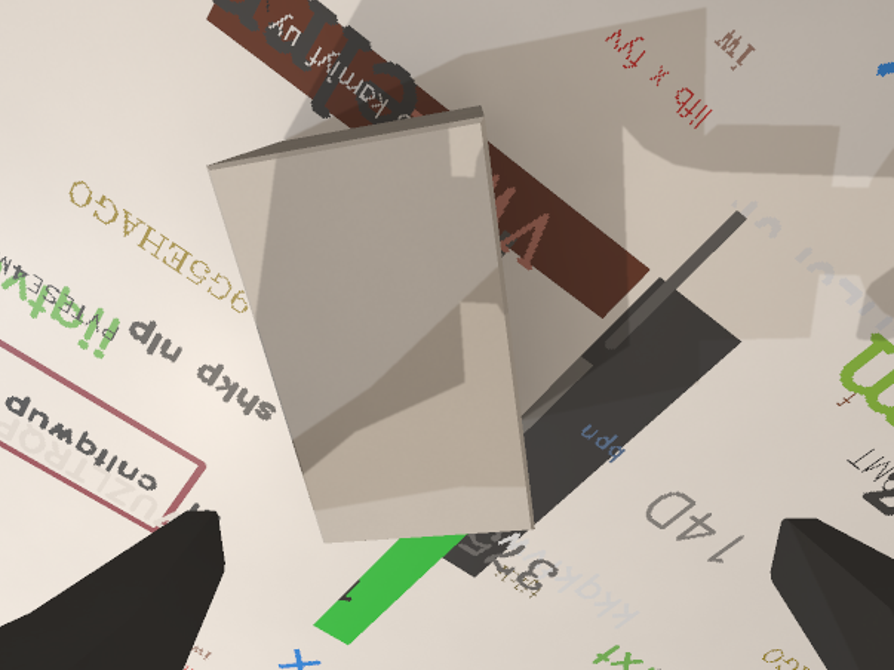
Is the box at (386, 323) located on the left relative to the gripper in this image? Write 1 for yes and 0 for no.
1
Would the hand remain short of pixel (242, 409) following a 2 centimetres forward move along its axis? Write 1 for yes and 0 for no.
1
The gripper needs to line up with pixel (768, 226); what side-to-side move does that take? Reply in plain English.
The sideways correction needed to align the end effector with pixel (768, 226) is 65 millimetres to the right.
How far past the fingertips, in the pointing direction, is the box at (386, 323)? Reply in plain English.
The gripper's remaining advance to be level with the box at (386, 323) is 5 millimetres.
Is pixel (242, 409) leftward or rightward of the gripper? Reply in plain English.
With respect to the fingers, pixel (242, 409) is located on the left.
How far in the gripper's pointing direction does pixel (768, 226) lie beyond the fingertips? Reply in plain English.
Along where the gripper points, the separation between its tips and pixel (768, 226) is 42 millimetres.
